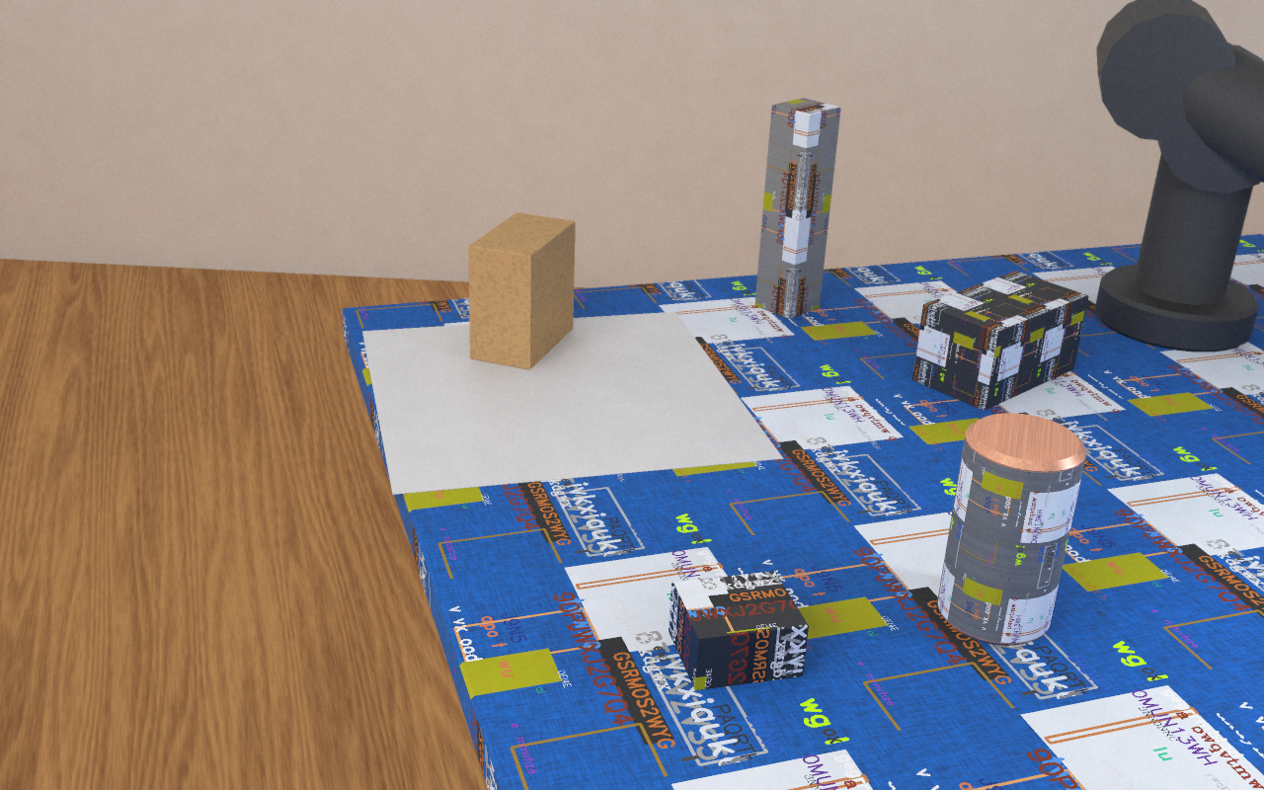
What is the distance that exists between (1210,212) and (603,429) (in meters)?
0.57

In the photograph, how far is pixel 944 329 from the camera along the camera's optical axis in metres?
1.06

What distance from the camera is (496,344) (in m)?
1.09

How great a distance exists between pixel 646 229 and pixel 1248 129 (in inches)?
94.72

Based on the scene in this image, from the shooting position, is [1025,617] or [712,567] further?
[712,567]

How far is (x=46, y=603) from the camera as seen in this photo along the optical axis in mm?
2144

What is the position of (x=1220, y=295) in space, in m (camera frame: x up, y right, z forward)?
(0.089, 0.525, 1.187)

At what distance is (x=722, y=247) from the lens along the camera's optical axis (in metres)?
3.43

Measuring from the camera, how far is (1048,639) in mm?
779

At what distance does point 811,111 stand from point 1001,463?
1.641 ft

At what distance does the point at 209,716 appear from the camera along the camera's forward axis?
75.35 inches

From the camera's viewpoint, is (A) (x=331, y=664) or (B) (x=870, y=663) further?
(A) (x=331, y=664)

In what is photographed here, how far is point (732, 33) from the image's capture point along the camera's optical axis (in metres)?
3.19

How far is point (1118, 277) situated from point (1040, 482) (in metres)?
0.59

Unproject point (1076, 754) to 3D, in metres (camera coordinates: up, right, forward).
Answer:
(-0.186, 0.230, 0.689)

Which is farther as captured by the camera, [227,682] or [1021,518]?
[227,682]

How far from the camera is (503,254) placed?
1050 mm
